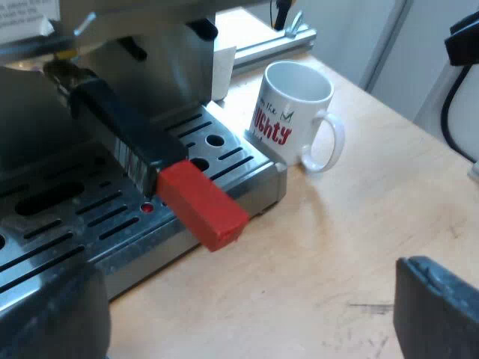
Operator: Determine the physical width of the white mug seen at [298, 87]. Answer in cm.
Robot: 10.0 centimetres
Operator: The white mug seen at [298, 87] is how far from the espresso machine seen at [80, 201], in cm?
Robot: 29.9 centimetres
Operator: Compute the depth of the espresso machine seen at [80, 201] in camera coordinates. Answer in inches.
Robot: 14.6 inches
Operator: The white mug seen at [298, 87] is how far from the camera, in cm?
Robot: 55.2 centimetres
